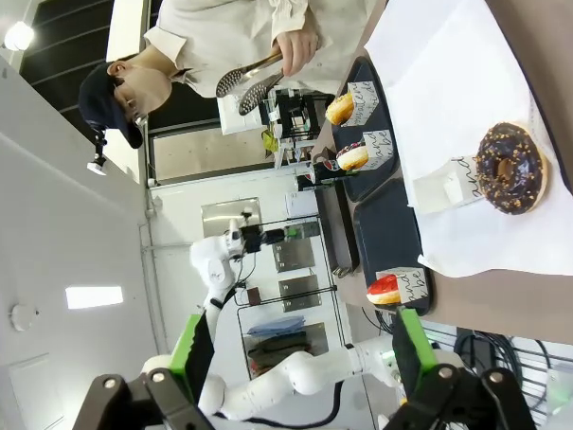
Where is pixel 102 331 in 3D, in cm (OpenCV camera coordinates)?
(-133.8, 83.3, 214.4)

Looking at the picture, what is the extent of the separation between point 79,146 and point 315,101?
214.6cm

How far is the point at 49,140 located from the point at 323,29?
6.840ft

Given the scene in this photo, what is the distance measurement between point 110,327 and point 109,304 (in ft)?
0.609

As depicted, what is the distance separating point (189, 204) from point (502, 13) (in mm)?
3653

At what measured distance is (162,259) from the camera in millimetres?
3530

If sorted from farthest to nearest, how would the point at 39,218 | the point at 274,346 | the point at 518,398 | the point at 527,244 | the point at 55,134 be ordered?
the point at 274,346
the point at 55,134
the point at 39,218
the point at 527,244
the point at 518,398

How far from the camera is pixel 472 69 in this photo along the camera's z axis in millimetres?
335

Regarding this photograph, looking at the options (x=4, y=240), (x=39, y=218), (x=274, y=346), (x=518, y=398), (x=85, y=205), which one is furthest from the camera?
(x=274, y=346)

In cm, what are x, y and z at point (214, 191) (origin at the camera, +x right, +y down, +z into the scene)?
(-79.9, -25.9, 374.8)

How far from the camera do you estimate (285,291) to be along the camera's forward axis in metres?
3.614

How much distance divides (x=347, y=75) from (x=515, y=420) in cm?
80.1

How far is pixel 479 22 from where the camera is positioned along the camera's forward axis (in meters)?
0.295

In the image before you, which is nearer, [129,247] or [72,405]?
[72,405]

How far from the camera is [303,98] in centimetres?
310.6

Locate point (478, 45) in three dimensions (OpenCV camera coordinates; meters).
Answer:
(0.215, -0.192, 0.311)

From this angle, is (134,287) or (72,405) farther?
(134,287)

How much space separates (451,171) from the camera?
14.77 inches

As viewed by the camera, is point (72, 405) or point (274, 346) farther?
point (274, 346)

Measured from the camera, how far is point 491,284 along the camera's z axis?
0.394 m

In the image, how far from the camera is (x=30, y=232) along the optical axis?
63.06 inches

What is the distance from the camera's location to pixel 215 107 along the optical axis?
390.5 centimetres

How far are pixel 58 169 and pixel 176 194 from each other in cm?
174.7
